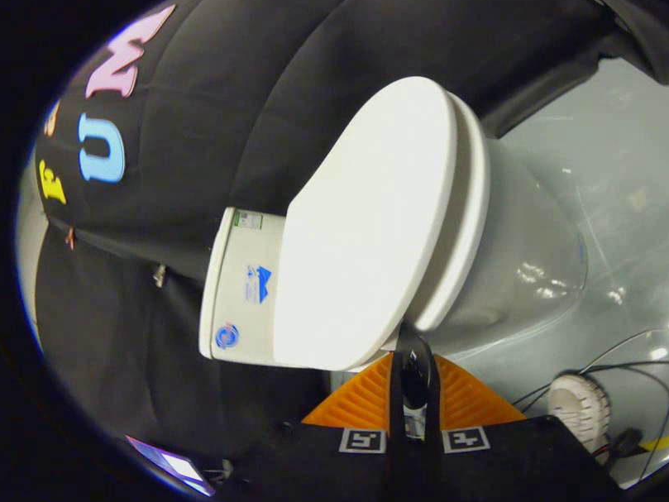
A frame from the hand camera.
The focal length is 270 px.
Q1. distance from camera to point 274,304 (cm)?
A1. approximately 43.9 cm

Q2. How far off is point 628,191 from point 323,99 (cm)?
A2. approximately 59.2 cm

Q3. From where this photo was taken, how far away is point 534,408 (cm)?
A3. approximately 27.4 cm

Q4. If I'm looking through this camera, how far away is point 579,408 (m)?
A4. approximately 0.180 m

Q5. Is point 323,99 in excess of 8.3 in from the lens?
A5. yes

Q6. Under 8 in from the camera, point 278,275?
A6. no

